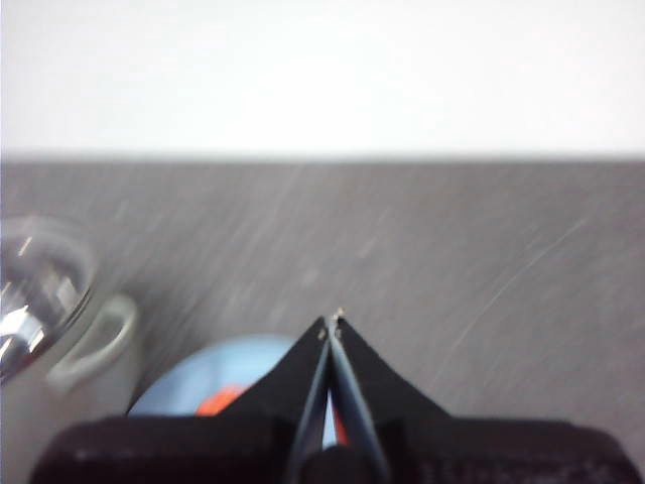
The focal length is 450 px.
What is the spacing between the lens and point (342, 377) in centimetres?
10.5

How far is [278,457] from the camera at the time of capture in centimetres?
6.0

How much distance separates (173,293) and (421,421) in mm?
529

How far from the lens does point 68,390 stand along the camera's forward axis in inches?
12.57

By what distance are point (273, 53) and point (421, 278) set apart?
1.491 ft

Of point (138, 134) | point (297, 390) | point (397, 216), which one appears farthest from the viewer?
point (138, 134)

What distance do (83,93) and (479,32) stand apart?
698 millimetres

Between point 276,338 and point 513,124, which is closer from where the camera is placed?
point 276,338

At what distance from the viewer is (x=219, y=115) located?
2.702 feet

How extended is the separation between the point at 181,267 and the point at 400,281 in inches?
11.02

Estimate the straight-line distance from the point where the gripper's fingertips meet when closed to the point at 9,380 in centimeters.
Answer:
26.1

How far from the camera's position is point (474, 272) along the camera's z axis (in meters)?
0.534

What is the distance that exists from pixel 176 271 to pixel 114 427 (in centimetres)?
55.4

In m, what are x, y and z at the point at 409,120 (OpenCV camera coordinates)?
(0.134, -0.204, 0.771)

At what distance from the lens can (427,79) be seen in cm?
72.6

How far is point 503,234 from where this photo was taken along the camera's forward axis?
0.592 meters

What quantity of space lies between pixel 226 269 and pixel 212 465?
53.9cm

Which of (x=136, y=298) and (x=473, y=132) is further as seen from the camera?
(x=473, y=132)

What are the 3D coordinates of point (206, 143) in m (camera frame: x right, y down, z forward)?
(-0.236, -0.183, 0.861)

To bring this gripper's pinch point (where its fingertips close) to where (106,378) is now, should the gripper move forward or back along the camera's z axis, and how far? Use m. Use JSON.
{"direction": "forward", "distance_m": 0.212}

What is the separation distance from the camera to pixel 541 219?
61.1 cm

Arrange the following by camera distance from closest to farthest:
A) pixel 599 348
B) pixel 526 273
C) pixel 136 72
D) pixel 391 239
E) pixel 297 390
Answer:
pixel 297 390, pixel 599 348, pixel 526 273, pixel 391 239, pixel 136 72

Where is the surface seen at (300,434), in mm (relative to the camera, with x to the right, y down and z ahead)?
(-5, 34, 80)

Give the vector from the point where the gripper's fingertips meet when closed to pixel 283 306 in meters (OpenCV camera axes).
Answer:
(-0.053, 0.049, 0.381)

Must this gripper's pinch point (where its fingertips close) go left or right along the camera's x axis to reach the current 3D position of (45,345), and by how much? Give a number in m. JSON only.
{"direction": "left", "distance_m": 0.192}

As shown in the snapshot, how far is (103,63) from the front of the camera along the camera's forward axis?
80.2 cm

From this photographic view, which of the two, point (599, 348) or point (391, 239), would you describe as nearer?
point (599, 348)
